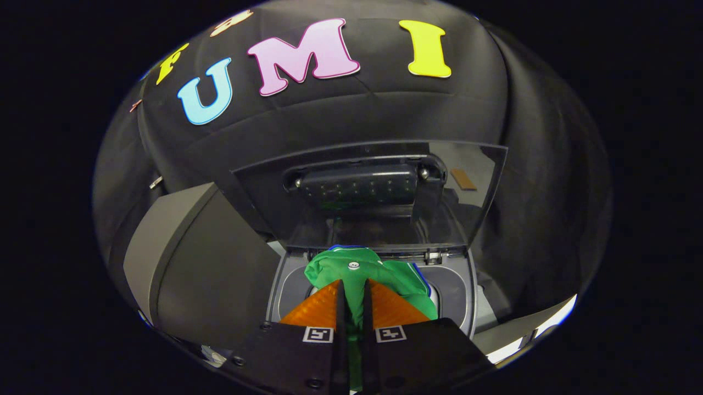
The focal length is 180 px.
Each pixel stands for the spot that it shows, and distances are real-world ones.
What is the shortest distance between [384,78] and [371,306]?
67.2 cm

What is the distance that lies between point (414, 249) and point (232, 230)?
0.358 m

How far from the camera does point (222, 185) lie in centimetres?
76.2

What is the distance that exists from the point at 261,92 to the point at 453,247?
800 millimetres

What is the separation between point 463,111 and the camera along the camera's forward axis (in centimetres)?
52.6

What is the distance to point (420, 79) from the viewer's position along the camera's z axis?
1.467ft

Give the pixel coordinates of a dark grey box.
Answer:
(193,263)

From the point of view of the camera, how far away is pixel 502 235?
555 mm

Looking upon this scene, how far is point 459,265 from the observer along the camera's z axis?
0.939ft

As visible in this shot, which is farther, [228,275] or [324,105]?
[324,105]

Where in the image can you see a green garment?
(373, 274)

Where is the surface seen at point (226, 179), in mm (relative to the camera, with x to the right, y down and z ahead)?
(-687, -130, 736)

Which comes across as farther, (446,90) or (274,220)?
(446,90)

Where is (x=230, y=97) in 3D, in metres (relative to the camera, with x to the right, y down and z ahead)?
(-0.505, -0.472, 0.437)

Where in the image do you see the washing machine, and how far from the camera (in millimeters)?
(291, 285), 329 millimeters

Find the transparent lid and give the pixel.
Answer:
(472, 191)

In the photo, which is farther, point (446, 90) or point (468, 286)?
point (446, 90)

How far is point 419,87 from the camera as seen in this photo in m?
0.475

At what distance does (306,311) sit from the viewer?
0.292 feet

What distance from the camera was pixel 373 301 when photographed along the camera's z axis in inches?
4.12

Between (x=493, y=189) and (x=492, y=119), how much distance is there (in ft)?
2.148
